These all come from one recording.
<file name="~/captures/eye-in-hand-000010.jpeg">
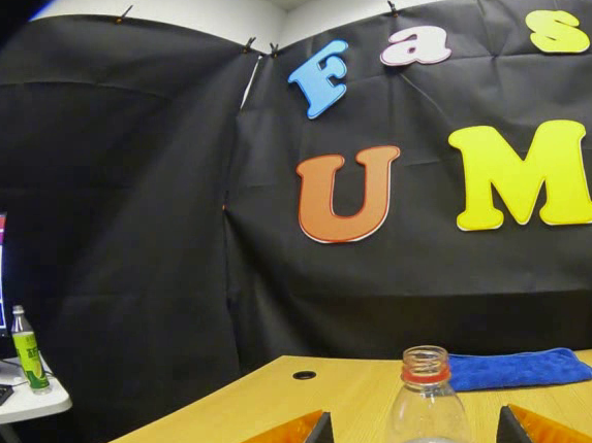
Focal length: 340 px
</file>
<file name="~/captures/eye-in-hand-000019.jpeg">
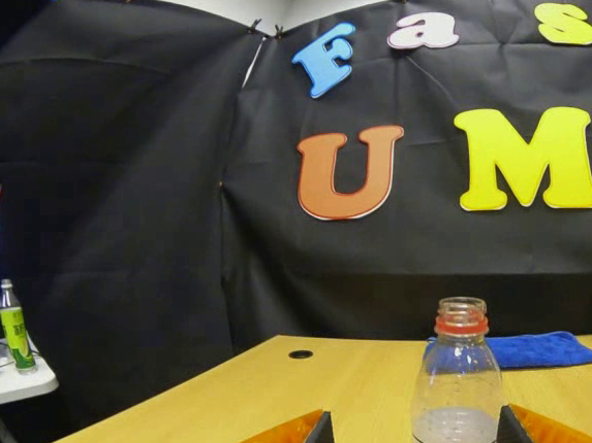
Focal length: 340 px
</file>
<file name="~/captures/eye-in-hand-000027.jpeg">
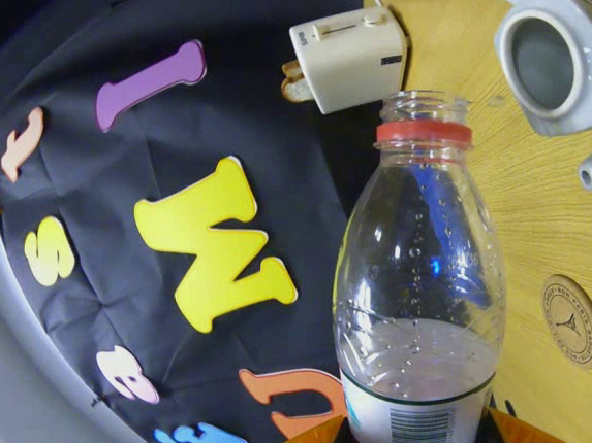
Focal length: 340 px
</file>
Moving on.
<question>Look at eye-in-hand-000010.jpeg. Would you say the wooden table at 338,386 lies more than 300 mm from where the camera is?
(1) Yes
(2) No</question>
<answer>1</answer>
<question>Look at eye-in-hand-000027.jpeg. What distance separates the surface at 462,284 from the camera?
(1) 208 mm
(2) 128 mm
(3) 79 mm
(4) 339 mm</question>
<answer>3</answer>
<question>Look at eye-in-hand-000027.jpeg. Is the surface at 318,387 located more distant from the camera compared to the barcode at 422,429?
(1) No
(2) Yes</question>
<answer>2</answer>
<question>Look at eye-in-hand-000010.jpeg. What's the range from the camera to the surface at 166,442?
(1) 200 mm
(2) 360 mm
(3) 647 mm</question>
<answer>2</answer>
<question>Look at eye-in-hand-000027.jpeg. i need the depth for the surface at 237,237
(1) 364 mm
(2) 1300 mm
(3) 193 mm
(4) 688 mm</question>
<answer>4</answer>
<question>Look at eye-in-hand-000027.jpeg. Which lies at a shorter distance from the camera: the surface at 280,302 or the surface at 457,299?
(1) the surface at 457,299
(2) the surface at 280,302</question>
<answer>1</answer>
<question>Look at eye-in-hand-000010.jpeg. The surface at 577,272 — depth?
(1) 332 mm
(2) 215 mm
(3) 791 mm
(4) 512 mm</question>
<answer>4</answer>
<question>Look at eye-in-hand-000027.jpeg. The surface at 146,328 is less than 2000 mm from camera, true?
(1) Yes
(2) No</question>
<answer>1</answer>
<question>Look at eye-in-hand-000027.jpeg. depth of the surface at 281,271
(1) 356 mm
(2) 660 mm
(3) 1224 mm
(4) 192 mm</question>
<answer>2</answer>
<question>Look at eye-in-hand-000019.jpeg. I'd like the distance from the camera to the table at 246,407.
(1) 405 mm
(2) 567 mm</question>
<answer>1</answer>
